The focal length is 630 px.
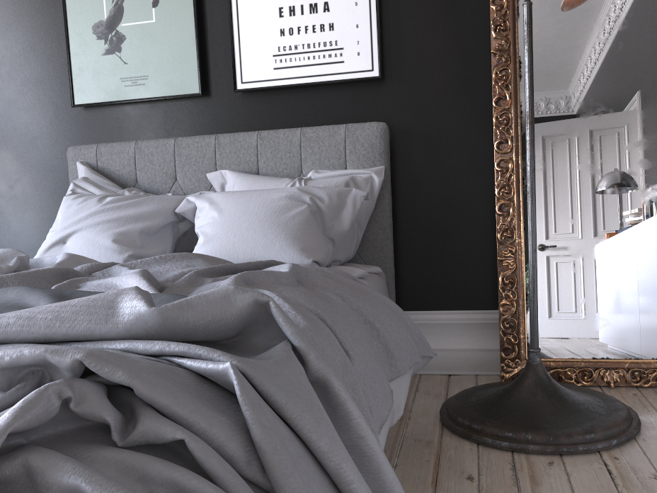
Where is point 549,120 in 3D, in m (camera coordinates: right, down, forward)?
(1.04, -0.59, 2.96)

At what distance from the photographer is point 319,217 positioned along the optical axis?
2.77 m

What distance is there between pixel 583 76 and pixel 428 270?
117 centimetres

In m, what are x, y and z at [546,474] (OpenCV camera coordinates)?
(0.71, 0.74, 2.02)

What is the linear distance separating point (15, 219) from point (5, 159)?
0.35 meters

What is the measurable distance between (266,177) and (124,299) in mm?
2043

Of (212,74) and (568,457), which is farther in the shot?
(212,74)

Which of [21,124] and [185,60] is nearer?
[185,60]

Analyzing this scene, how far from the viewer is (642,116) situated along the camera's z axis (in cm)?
286

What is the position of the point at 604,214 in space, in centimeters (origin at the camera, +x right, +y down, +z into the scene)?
(128, -15, 290)

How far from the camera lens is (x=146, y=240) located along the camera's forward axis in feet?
9.41

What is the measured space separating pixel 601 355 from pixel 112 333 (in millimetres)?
2485

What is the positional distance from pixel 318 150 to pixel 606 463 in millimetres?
1884

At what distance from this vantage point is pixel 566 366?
2.90 m

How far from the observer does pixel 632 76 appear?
2.88 meters

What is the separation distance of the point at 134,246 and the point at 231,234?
1.63 feet

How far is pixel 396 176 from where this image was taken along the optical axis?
10.6 feet

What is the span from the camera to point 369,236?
3.13m

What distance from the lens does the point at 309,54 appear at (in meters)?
3.24

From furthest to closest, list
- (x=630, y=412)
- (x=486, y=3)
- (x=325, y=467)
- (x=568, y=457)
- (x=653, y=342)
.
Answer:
(x=486, y=3) > (x=653, y=342) > (x=630, y=412) > (x=568, y=457) > (x=325, y=467)

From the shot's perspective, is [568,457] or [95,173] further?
[95,173]

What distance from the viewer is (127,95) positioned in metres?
3.48

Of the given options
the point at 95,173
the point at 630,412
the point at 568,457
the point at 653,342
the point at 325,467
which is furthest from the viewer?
the point at 95,173
